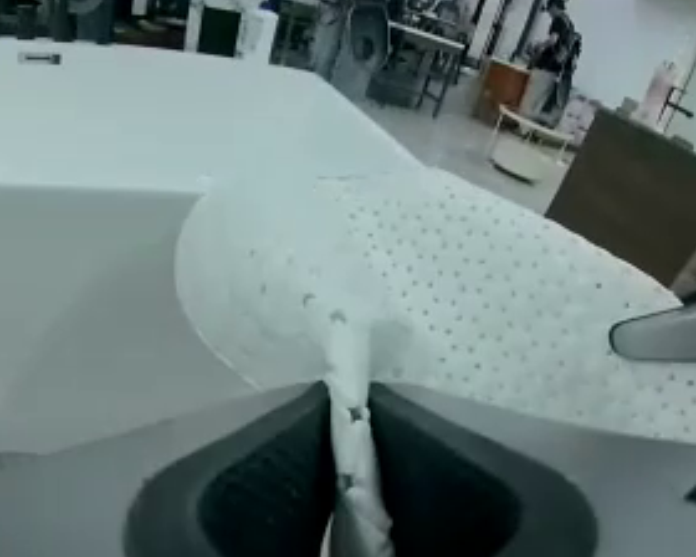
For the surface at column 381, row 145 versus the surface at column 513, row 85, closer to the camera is the surface at column 381, row 145.
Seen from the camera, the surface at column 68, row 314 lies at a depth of 38.4 cm.
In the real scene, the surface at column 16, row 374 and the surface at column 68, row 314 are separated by 15.8 cm, point to point.
